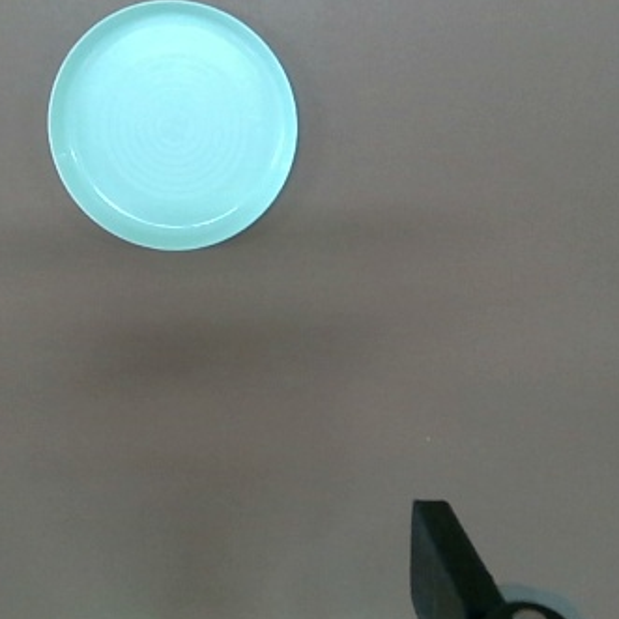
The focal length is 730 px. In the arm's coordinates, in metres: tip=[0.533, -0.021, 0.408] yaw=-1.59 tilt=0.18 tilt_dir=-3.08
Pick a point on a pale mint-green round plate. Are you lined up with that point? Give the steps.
Pale mint-green round plate: at (171, 107)
Where the gripper would land: (223, 186)
Gap right in the picture ≈ -0.038 m
Gap up in the picture ≈ 0.061 m
Picture right, in the arm's axes = (cos(yaw), sin(yaw)) = (cos(-1.59), sin(-1.59)) = (-0.019, -1.000)
Picture up, in the arm's axes = (-sin(yaw), cos(yaw)) = (1.000, -0.019)
Move = gap right × picture right + gap up × picture up = -0.038 × (-0.019, -1.000) + 0.061 × (1.000, -0.019) = (0.062, 0.037) m
Goal = tip + move = (0.533, -0.021) + (0.062, 0.037) = (0.595, 0.016) m
Length of the move = √(0.062² + 0.037²) = 0.072 m
Lined up (within 0.02 m)? 0.072 ≥ 0.02, so no
